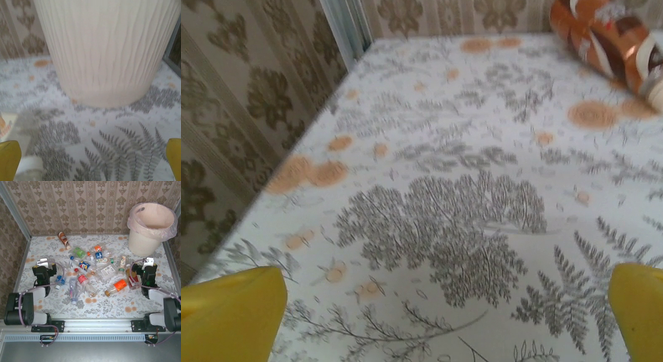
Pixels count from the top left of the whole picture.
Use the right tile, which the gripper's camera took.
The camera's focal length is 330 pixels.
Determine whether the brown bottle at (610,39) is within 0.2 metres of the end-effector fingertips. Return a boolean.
false

